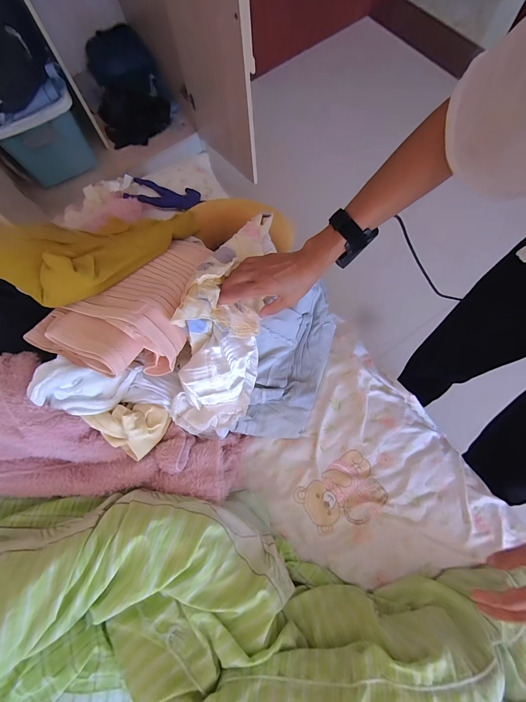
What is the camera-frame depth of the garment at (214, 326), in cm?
47.8
